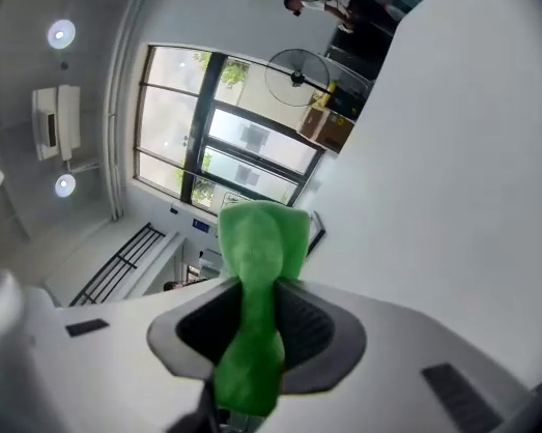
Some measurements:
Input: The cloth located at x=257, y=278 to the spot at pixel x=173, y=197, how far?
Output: Roughly 4.50 meters in a straight line.
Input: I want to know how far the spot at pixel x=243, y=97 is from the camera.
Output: Approximately 2.42 meters.
